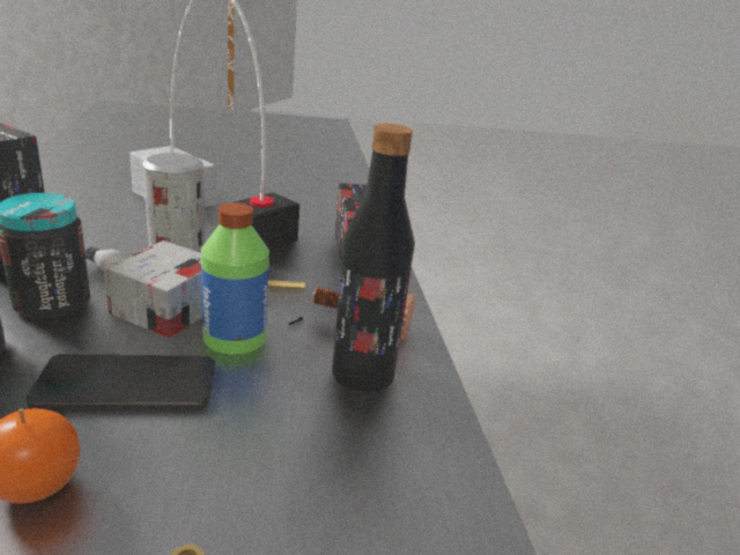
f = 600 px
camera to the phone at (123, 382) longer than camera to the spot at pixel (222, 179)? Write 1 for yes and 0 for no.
0

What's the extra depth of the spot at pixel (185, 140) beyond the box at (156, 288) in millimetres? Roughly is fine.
My estimate is 618 millimetres.

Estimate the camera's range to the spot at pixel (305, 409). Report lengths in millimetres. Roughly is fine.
Roughly 509 millimetres.

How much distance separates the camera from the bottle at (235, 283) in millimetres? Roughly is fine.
I'd estimate 534 millimetres.

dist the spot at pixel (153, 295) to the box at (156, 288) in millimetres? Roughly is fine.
About 10 millimetres apart.

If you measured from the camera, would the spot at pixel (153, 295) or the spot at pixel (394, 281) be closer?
The spot at pixel (394, 281) is closer.

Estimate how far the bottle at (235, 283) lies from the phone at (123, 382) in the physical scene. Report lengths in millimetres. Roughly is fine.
Straight line: 124 millimetres.

